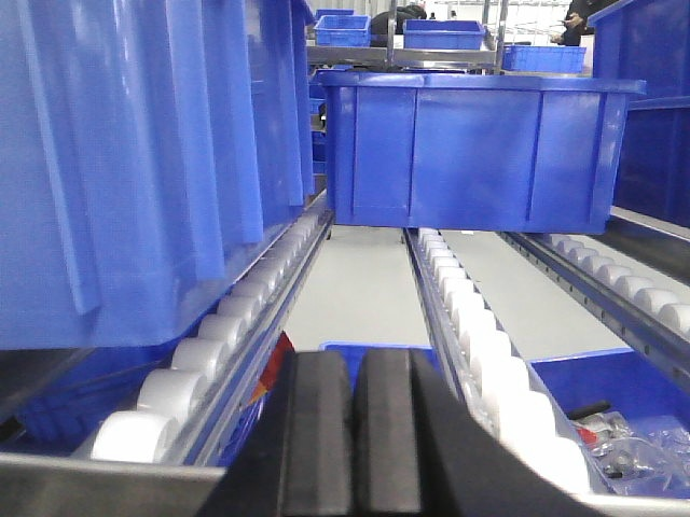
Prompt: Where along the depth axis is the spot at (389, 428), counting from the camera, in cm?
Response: Around 8 cm.

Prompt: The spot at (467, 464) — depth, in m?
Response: Around 0.07 m.

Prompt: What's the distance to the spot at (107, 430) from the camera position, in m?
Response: Around 0.23 m.

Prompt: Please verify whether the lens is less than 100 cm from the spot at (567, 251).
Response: Yes.

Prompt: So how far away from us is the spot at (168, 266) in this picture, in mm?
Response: Around 208 mm.

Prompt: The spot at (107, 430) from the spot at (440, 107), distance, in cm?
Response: Around 48 cm.

